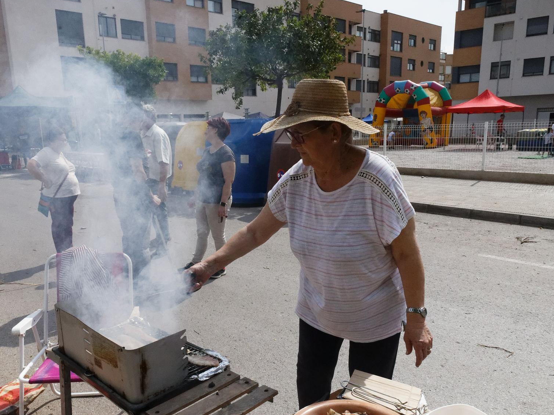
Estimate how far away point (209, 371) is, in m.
1.82
